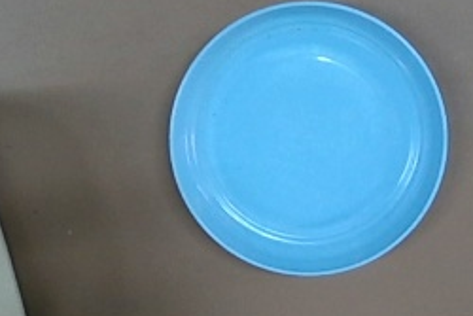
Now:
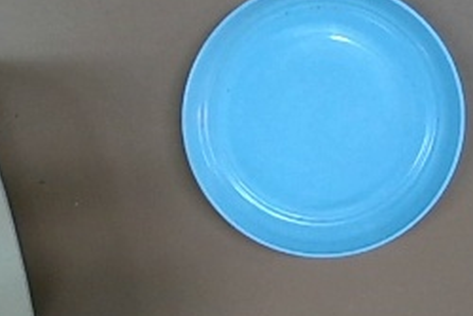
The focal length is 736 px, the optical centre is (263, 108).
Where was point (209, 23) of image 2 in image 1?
[192, 49]
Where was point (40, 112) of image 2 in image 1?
[31, 143]
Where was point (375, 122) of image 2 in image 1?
[360, 139]
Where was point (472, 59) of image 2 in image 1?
[453, 74]
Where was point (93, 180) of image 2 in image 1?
[86, 208]
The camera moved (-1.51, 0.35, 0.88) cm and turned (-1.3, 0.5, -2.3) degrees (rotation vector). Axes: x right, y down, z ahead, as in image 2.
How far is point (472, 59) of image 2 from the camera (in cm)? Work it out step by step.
Match in image 1: (453, 74)
Lens distortion: small
Corrected for the turn = (453, 74) rotated by (1.3, -0.5, 2.3) degrees = (448, 65)
Shift in x = 448 - 472 = -24 px
Pixels from centre = 448 - 263 = 185 px
Depth = (focal length * move right - pixels from centre * move ahead) / shift = (736 * (-1.51) - 185 * 0.88) / (-24) = (-1111.36 - 162.8) / (-24) = -1274.16 / (-24) = 53.1 cm
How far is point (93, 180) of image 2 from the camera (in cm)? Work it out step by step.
Match in image 1: (86, 208)
Lens distortion: small
Corrected for the turn = (86, 208) rotated by (1.3, -0.5, 2.3) degrees = (76, 184)
Shift in x = 76 - 93 = -17 px
Pixels from centre = 76 - 263 = -187 px
Depth = (focal length * move right - pixels from centre * move ahead) / shift = (736 * (-1.51) - (-187) * 0.88) / (-17) = (-1111.36 - (-164.56)) / (-17) = -946.8 / (-17) = 55.7 cm
